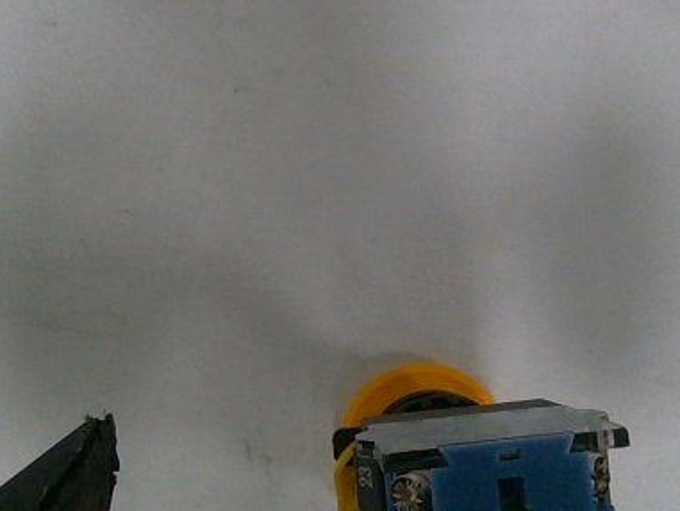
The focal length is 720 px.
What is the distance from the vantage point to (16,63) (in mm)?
165

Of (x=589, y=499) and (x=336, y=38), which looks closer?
(x=589, y=499)

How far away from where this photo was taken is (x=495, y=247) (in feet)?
0.552

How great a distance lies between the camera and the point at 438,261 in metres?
0.167

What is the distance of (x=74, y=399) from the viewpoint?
158mm

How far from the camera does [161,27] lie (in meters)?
0.169

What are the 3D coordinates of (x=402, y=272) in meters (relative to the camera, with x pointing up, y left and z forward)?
(-0.004, -0.015, 0.166)

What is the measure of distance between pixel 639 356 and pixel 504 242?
42 millimetres

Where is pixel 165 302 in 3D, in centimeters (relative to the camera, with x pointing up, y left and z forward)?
(-1.1, 4.0, 16.2)

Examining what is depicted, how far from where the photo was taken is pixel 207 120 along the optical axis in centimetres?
16.7

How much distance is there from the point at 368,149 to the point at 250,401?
0.064 metres

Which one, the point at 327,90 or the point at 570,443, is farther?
the point at 327,90

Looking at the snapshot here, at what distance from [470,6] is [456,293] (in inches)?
2.76

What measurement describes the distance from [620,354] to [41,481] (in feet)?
0.435

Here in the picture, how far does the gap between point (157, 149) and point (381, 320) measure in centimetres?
6.5

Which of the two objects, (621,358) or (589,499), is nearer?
(589,499)

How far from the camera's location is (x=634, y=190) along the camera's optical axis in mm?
172

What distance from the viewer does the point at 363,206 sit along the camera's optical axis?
16.7 centimetres

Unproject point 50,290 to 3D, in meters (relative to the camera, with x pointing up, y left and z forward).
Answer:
(-0.008, 0.066, 0.161)

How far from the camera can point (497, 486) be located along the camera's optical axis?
9.0 centimetres

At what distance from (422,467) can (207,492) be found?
0.274 feet
